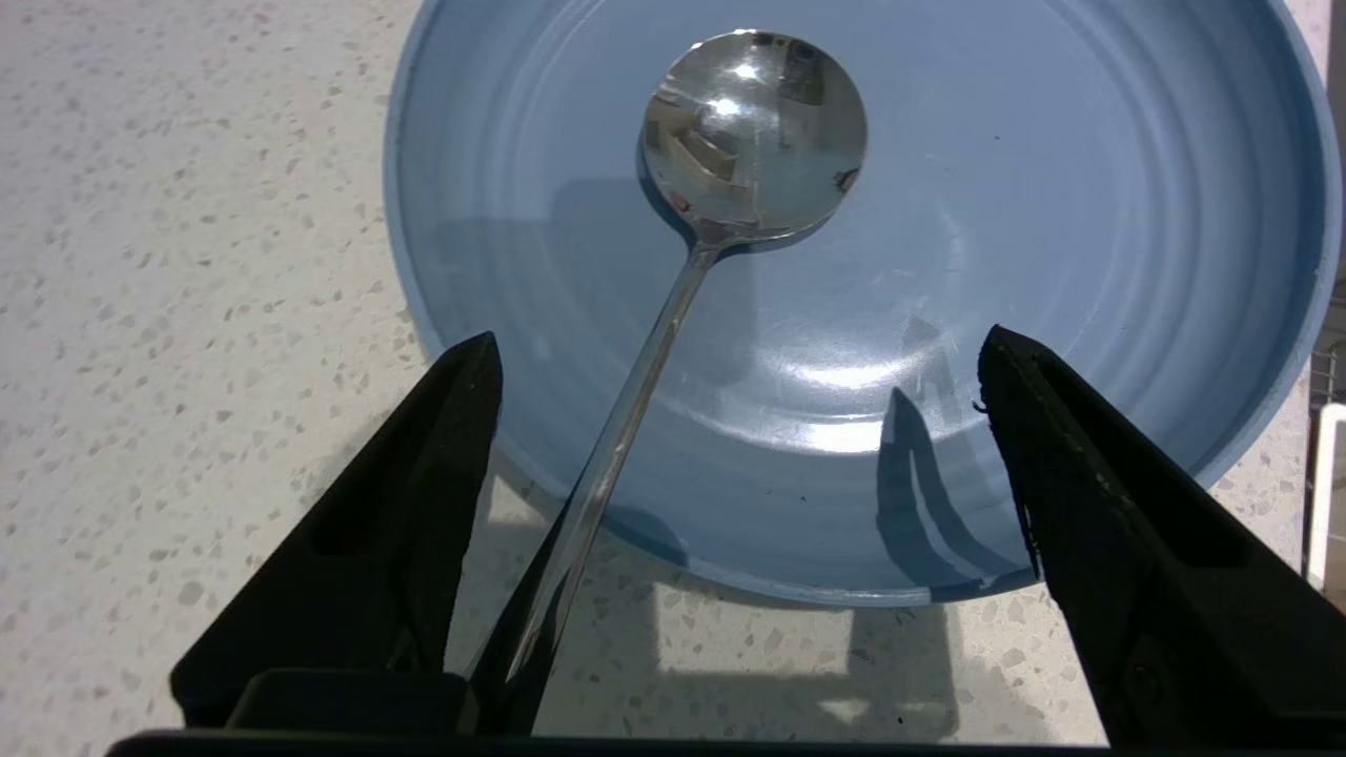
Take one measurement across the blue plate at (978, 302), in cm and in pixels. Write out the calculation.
Real size ≈ 17.8 cm
Endpoints: (410, 302), (1325, 302)
Size in pixels = 1325 − 410 = 915 px
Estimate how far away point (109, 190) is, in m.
0.173
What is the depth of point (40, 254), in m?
0.168
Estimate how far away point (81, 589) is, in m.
0.146
